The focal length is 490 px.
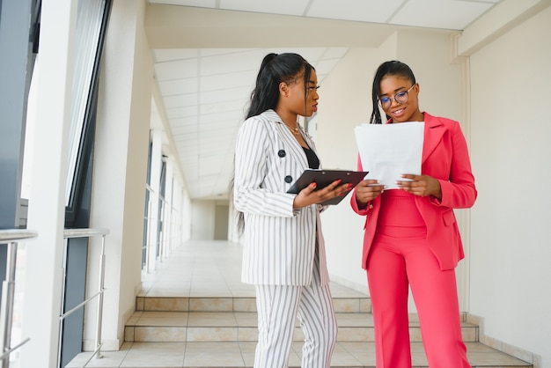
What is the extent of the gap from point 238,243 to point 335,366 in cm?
1476

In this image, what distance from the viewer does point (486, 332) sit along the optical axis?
376 cm

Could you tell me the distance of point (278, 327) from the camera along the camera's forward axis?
5.26 feet

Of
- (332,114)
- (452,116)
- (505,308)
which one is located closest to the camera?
(505,308)

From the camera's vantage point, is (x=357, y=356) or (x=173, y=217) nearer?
(x=357, y=356)

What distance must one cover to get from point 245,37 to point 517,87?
214cm

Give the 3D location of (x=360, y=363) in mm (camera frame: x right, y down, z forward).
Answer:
(550, 1159, 3166)

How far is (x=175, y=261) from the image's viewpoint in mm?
8555

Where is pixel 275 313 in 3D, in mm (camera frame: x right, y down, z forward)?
(1, 428, 1614)

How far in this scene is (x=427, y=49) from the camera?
4184mm

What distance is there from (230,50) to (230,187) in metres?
3.25

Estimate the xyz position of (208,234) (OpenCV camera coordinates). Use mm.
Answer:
(-3538, 2660, 25703)

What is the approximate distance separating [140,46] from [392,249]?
107 inches

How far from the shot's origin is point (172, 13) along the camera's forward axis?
3881mm

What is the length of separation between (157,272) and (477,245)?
4149 mm

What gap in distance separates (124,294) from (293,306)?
225 centimetres

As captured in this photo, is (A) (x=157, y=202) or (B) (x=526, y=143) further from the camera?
(A) (x=157, y=202)

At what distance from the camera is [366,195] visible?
67.8 inches

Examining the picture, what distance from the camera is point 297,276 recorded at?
1638mm

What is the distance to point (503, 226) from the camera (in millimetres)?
3566

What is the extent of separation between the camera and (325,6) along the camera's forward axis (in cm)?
379

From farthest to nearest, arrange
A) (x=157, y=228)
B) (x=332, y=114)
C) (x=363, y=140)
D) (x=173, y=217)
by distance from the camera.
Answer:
(x=173, y=217) > (x=157, y=228) > (x=332, y=114) > (x=363, y=140)

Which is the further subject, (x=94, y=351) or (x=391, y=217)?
(x=94, y=351)
